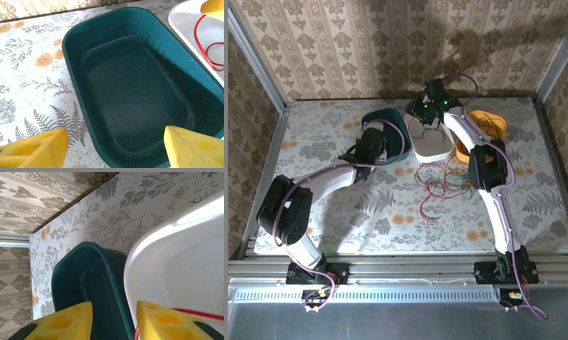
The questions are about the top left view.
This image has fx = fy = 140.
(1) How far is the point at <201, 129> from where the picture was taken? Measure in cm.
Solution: Approximately 17.8 cm.
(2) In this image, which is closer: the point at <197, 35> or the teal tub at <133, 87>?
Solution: The teal tub at <133, 87>.
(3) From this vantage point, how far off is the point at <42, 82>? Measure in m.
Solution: Approximately 0.266 m.
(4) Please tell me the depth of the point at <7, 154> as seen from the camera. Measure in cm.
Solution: Approximately 6.2 cm.
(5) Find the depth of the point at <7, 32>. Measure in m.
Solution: Approximately 0.349 m.
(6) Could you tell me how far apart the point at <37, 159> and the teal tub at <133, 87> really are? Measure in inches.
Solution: Approximately 7.6 in.
